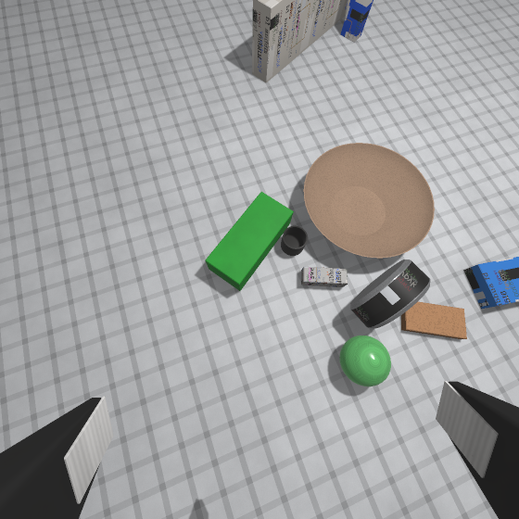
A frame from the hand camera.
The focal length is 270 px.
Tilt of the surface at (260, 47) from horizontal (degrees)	90 degrees
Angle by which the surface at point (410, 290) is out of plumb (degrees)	86 degrees
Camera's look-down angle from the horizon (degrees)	71 degrees
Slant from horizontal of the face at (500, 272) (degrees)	0 degrees
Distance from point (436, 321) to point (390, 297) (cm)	11 centimeters
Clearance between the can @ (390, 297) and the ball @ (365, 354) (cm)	1 centimeter
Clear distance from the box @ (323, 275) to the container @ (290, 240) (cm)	2 centimeters
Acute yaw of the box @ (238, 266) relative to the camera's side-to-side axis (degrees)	55 degrees
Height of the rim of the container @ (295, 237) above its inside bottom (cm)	2 centimeters
